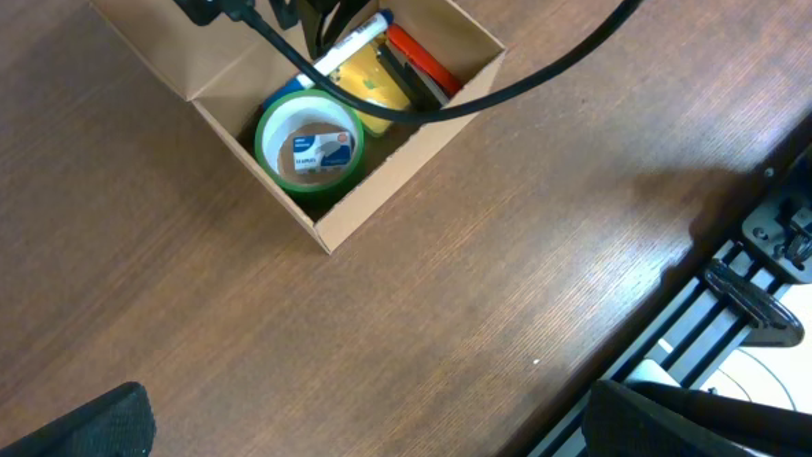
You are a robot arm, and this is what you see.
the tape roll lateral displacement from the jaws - 58 millimetres to the left.
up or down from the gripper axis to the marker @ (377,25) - Up.
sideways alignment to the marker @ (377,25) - 3 millimetres to the right.
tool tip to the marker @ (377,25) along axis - 360 millimetres.
